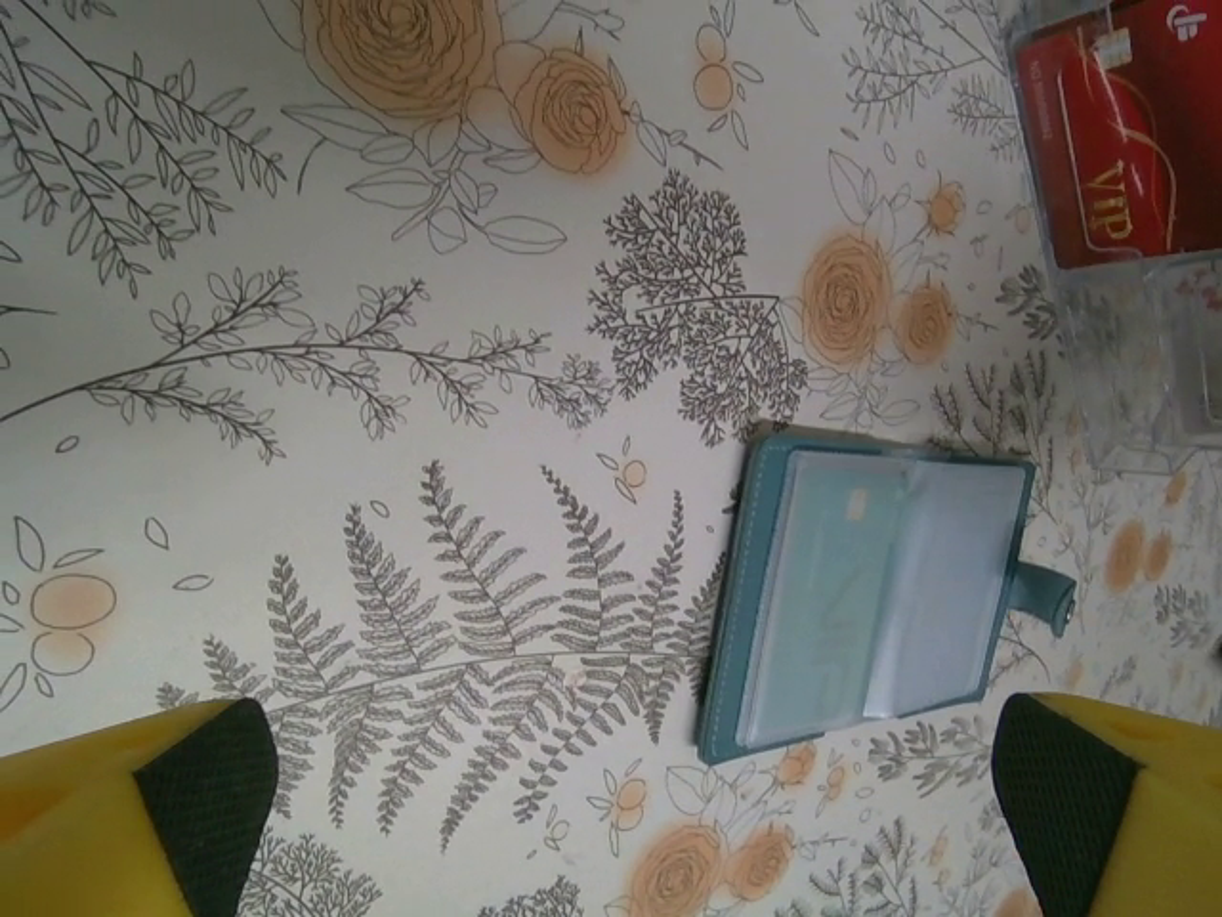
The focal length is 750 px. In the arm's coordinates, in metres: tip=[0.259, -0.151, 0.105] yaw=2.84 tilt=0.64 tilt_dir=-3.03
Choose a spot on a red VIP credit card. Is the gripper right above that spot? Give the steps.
Red VIP credit card: at (1121, 86)
Spot straight below the gripper: (400, 544)
Error right in the picture ≈ 0.238 m
Error up in the picture ≈ 0.118 m
Picture right, in the arm's axes = (cos(yaw), sin(yaw)) = (cos(2.84), sin(2.84)) = (-0.955, 0.297)
Picture up, in the arm's axes = (-sin(yaw), cos(yaw)) = (-0.297, -0.955)
Move = error right × picture right + error up × picture up = 0.238 × (-0.955, 0.297) + 0.118 × (-0.297, -0.955) = (-0.262, -0.042) m
New position = tip + move = (0.259, -0.151) + (-0.262, -0.042) = (-0.003, -0.193) m
Distance to move = √((-0.262)² + (-0.042)²) = 0.265 m
Lined up (within 0.02 m)? 0.265 ≥ 0.02, so no
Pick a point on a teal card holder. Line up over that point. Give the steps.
Teal card holder: at (875, 574)
Spot straight below the gripper: (400, 544)
Error right in the picture ≈ 0.156 m
Error up in the picture ≈ -0.040 m
Picture right, in the arm's axes = (cos(yaw), sin(yaw)) = (cos(2.84), sin(2.84)) = (-0.955, 0.297)
Picture up, in the arm's axes = (-sin(yaw), cos(yaw)) = (-0.297, -0.955)
Move = error right × picture right + error up × picture up = 0.156 × (-0.955, 0.297) + (-0.040) × (-0.297, -0.955) = (-0.137, 0.085) m
New position = tip + move = (0.259, -0.151) + (-0.137, 0.085) = (0.122, -0.066) m
Distance to move = √((-0.137)² + 0.085²) = 0.161 m
Lined up already (within 0.02 m)? 0.161 ≥ 0.02, so no
